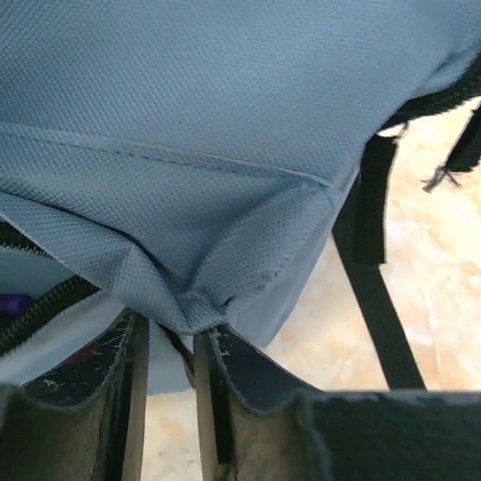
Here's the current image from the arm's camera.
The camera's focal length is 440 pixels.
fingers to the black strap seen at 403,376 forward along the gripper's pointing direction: 44mm
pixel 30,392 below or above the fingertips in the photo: below
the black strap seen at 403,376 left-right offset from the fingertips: right: 159mm
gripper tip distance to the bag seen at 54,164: 67mm
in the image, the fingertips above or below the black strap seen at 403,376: above
